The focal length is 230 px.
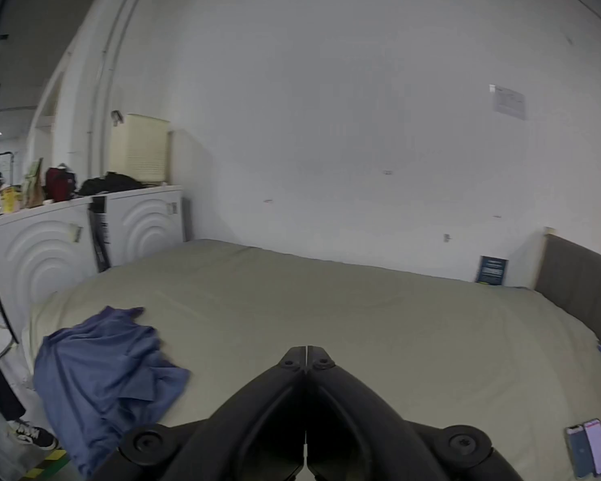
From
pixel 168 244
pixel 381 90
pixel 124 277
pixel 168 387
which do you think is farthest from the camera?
pixel 168 244

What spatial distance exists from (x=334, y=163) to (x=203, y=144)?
91.8 cm

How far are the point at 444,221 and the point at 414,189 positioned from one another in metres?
0.224

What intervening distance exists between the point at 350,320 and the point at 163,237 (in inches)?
48.10

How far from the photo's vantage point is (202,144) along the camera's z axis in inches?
55.49

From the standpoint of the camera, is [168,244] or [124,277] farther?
[168,244]

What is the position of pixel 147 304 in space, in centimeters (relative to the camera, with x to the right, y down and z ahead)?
(-49.4, 19.8, 61.7)

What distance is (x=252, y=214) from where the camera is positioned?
4.521 feet

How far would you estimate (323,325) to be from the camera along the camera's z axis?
0.596 m

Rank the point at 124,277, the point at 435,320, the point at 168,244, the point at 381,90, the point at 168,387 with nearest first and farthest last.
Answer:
the point at 168,387
the point at 435,320
the point at 124,277
the point at 381,90
the point at 168,244

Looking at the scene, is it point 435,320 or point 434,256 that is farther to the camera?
point 434,256

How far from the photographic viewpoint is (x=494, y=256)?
931 mm

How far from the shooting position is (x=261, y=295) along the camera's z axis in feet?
2.443

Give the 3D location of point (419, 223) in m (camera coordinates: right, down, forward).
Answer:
(0.601, -0.092, 1.057)

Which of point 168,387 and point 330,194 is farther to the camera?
point 330,194

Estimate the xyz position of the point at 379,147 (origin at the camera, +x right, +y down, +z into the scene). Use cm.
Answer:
(39.0, -46.8, 105.3)

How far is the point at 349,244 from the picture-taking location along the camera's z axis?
3.957ft

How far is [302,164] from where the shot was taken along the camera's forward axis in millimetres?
1210

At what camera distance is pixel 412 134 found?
97.9cm

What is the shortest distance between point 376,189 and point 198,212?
1.195 metres

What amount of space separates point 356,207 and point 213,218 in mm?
945

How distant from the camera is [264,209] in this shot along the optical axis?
134.5 centimetres

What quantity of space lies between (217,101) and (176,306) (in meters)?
1.333
